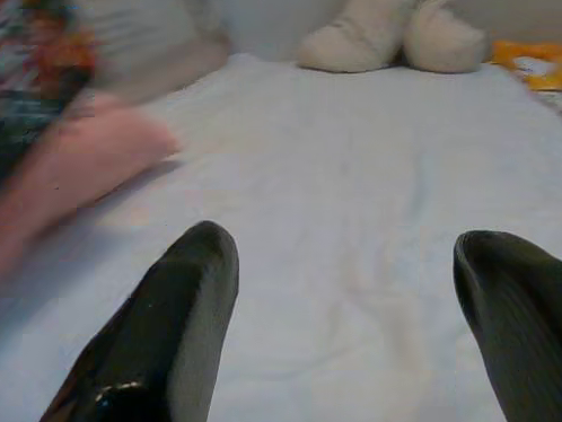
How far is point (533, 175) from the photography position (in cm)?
56.0

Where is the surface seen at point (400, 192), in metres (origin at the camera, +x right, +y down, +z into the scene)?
(0.140, -0.021, 0.531)

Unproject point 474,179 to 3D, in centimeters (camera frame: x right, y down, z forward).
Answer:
(24.1, -3.8, 55.4)

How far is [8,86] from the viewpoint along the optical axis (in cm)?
29.3

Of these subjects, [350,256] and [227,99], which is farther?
[227,99]

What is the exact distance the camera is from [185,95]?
0.923m

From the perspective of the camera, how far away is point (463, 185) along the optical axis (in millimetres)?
543

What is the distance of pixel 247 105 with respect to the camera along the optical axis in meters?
0.861

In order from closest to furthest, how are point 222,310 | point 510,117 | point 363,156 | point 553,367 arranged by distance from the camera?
point 553,367, point 222,310, point 363,156, point 510,117

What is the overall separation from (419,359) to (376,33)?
3.175ft

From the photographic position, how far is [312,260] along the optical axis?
1.364 ft

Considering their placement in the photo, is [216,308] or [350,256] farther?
[350,256]

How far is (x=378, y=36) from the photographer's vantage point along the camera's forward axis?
3.627 feet

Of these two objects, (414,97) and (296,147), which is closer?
(296,147)

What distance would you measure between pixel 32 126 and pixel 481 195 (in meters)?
0.450

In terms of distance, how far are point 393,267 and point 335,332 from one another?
0.095 metres

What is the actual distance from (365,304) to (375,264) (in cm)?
5.5

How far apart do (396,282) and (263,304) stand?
0.114m

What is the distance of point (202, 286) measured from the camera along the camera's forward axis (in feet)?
0.243

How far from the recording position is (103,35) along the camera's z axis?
2.784 feet

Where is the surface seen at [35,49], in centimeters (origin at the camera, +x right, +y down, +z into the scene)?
(-15.9, -10.5, 30.4)

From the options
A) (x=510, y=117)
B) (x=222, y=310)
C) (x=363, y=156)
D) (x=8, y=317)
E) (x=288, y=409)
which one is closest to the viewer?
(x=222, y=310)

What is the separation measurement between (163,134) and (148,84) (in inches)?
15.76
